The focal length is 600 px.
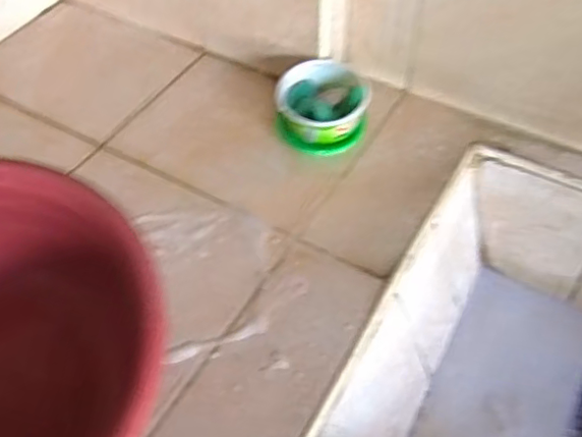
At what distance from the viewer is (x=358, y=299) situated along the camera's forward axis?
0.639 meters

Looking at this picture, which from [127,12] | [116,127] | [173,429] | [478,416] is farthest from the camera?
[127,12]

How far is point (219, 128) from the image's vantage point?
814 millimetres

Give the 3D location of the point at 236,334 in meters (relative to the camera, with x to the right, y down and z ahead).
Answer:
(-0.055, 0.118, 0.614)

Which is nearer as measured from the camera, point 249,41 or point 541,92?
point 541,92

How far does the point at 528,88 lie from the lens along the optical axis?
2.492 ft

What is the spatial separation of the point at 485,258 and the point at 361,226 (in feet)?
0.858

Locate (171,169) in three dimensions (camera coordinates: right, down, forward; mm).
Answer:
(-154, -63, 772)

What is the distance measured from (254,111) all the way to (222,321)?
1.087 ft

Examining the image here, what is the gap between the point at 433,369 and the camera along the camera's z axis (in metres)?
0.761

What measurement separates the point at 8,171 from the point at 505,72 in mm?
593

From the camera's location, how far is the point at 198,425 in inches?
21.85

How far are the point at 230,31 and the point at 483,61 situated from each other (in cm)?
35.9

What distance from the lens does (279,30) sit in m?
0.828

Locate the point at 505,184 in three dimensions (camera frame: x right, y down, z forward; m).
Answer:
(0.281, -0.044, 0.799)

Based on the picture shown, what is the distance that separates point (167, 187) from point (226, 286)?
6.67 inches

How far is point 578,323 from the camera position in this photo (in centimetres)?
82.1

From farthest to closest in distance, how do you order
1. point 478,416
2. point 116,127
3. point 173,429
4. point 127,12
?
1. point 127,12
2. point 116,127
3. point 478,416
4. point 173,429

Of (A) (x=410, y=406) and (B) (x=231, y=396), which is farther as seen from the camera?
(A) (x=410, y=406)

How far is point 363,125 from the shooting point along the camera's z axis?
80.4 cm

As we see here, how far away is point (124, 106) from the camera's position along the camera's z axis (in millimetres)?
861

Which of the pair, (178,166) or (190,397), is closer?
(190,397)

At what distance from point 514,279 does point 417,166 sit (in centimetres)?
23.7
